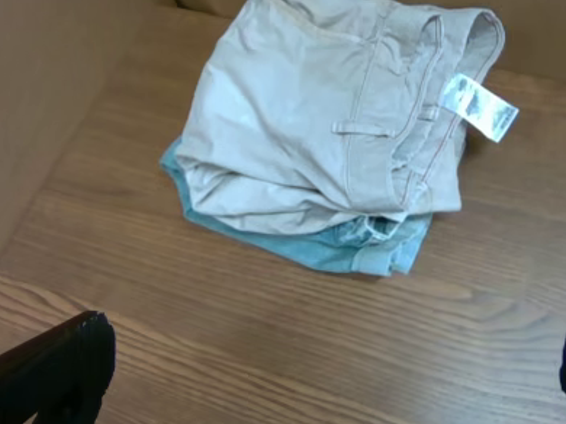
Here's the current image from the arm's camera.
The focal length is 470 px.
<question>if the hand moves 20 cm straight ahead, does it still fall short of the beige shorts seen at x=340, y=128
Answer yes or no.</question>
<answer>yes</answer>
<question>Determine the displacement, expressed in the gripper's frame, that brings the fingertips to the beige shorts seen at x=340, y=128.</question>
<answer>0.1 cm to the left, 7.6 cm down, 32.1 cm forward</answer>
